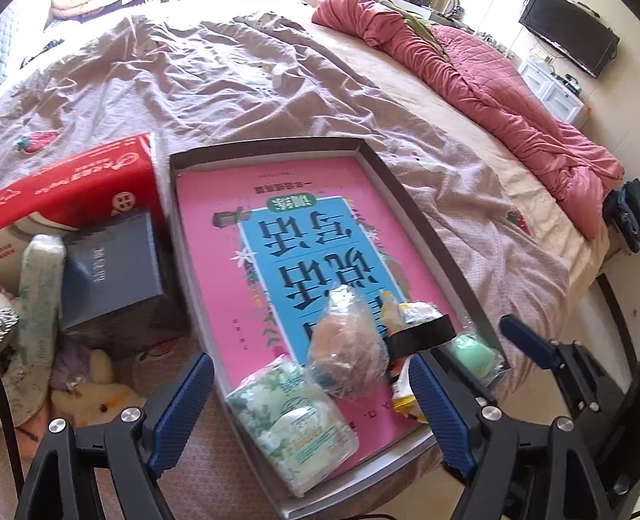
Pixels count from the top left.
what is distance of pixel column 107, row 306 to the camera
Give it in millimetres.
About 127 millimetres.
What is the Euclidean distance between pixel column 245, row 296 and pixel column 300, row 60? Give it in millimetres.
It comes to 528 millimetres.
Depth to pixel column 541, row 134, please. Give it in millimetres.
Somewhere near 560 millimetres.
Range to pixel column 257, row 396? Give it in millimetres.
The camera is 149 millimetres from pixel column 257, row 396.
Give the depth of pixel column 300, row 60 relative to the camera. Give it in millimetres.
493 millimetres from the camera.
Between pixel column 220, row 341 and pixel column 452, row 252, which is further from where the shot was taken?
Looks like pixel column 452, row 252.
